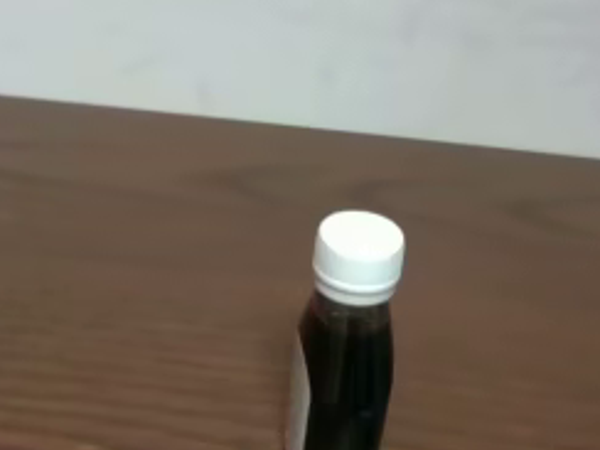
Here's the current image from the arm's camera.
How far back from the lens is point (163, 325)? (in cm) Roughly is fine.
40
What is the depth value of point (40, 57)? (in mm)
612
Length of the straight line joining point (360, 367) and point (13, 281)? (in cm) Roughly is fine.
22
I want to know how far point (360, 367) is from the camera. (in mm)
275
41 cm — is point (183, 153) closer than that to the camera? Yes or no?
no
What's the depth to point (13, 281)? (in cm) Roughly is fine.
42
